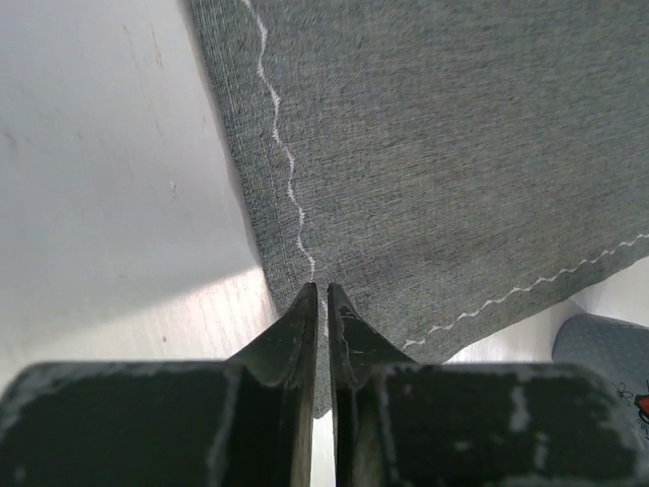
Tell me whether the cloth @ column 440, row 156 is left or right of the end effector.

Right.

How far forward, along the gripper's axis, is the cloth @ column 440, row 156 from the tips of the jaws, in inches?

Still 2.8 in.

